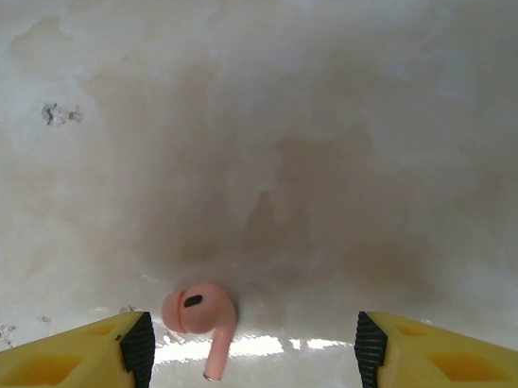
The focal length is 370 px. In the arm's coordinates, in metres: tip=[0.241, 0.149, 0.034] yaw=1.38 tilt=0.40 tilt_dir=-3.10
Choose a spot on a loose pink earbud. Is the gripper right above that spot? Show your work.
Loose pink earbud: at (198, 314)
Spot straight below the gripper: (263, 293)
Gap right in the picture ≈ -0.019 m
Gap up in the picture ≈ -0.003 m
Picture right, in the arm's axes = (cos(yaw), sin(yaw)) = (cos(1.38), sin(1.38)) = (0.190, 0.982)
Picture up, in the arm's axes = (-sin(yaw), cos(yaw)) = (-0.982, 0.190)
Move = gap right × picture right + gap up × picture up = -0.019 × (0.190, 0.982) + (-0.003) × (-0.982, 0.190) = (-0.001, -0.019) m
Goal = tip + move = (0.241, 0.149) + (-0.001, -0.019) = (0.240, 0.130) m
Length of the move = √((-0.001)² + (-0.019)²) = 0.019 m
Lined up (within 0.02 m)? 0.019 < 0.02, so yes
